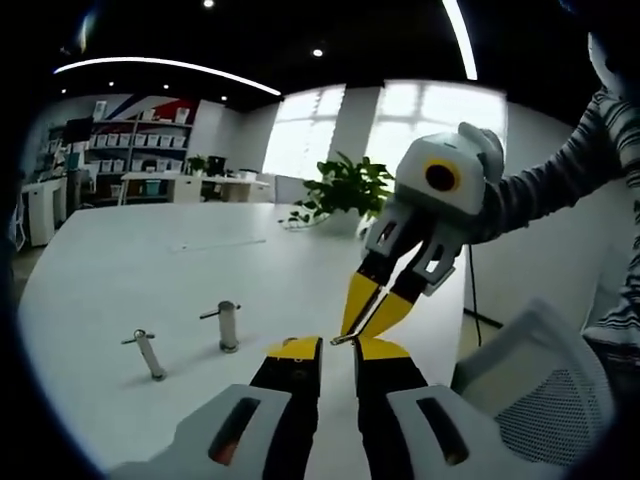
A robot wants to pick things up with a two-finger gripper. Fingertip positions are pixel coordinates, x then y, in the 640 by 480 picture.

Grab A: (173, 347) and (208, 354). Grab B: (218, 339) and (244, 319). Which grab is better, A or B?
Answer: B

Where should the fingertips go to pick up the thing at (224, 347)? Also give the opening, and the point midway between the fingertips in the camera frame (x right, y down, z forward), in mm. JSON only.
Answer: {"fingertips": [[209, 327], [242, 329]], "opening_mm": 40, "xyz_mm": [-122, 95, 206]}

